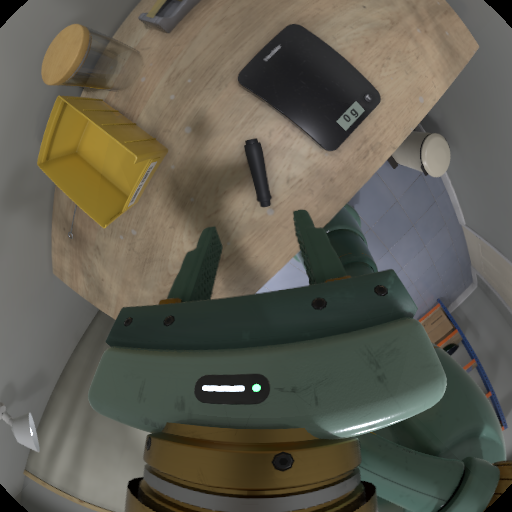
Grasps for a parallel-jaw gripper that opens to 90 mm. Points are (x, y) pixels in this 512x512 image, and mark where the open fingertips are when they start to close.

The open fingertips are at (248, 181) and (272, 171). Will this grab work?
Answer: Yes

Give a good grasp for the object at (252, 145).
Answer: [[246, 175], [272, 170]]

